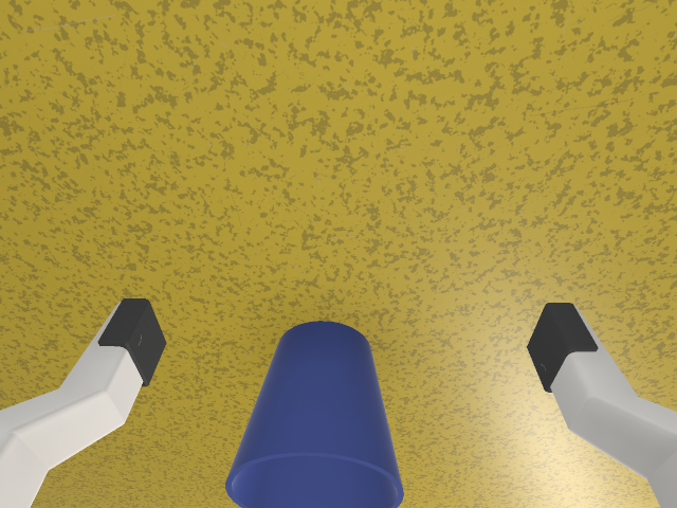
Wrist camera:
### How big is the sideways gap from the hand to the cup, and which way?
Left by 0.01m

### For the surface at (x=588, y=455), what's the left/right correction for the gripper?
Right by 0.20m

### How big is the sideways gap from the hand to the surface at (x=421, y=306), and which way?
Right by 0.04m

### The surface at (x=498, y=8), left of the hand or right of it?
Right

